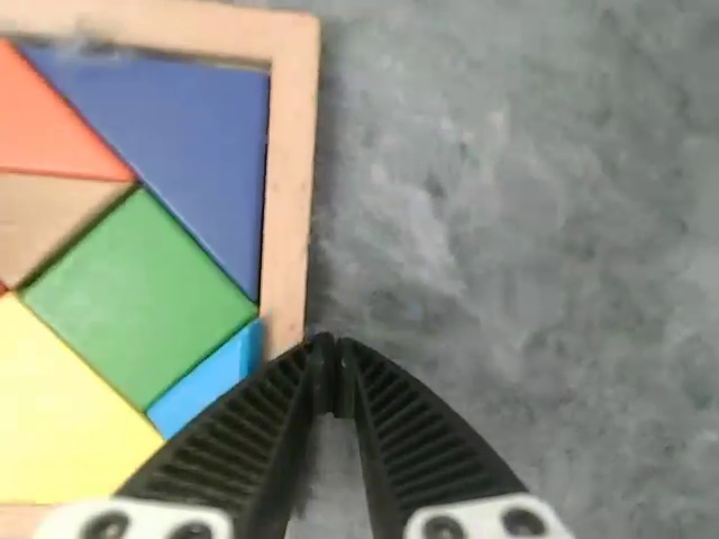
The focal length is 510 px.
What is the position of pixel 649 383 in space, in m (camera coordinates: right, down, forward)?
(0.079, 0.032, 0.137)

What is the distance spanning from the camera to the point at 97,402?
0.118m

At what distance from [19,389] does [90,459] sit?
0.075 feet

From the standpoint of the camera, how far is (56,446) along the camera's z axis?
0.119m

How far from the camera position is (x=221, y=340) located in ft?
0.391

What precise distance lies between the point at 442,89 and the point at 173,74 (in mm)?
61

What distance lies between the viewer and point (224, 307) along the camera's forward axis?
0.118 m

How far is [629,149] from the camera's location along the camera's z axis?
12.7cm

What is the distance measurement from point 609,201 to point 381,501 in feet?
0.301

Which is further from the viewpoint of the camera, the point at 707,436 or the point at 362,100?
the point at 707,436

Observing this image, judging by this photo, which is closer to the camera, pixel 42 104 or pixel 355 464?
pixel 42 104

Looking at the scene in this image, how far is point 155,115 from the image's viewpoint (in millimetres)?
114

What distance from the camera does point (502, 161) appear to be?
0.410 ft

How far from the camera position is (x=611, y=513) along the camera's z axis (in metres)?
0.143

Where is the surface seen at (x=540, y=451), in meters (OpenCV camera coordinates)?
(0.050, 0.051, 0.138)

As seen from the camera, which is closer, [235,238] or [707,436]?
[235,238]

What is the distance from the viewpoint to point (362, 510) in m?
0.136

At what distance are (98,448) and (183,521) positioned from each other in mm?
59

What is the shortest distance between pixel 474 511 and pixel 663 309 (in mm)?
90

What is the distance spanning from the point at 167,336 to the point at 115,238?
25 mm

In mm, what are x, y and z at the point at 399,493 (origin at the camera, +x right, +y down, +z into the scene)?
(7, 37, 81)
